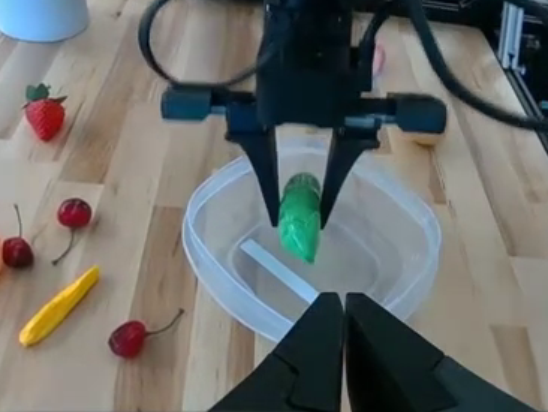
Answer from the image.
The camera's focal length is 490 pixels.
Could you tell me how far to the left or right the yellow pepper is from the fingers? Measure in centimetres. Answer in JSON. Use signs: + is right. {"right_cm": -17.8}
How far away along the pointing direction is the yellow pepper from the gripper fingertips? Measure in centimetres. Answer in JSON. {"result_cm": 19.3}
